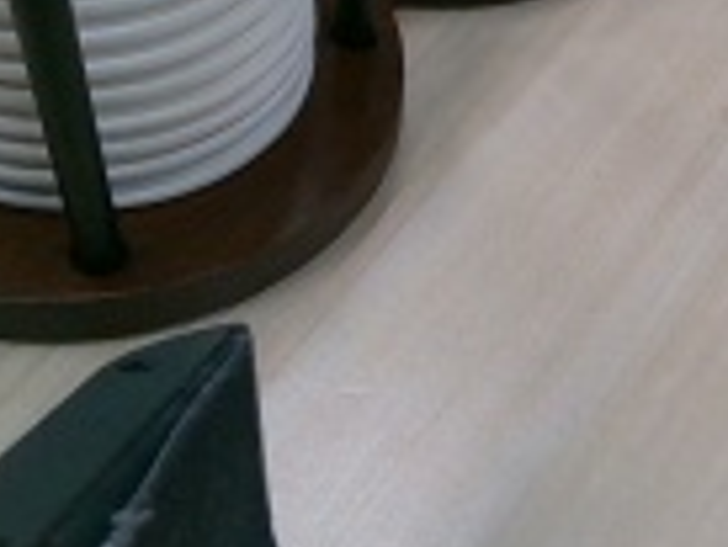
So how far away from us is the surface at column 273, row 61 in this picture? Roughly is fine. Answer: 188 mm.
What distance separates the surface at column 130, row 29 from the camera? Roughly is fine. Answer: 164 mm.
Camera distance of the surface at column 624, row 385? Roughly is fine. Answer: 185 mm.
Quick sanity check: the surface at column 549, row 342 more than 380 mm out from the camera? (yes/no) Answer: No.
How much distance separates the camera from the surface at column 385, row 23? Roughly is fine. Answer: 220 mm.
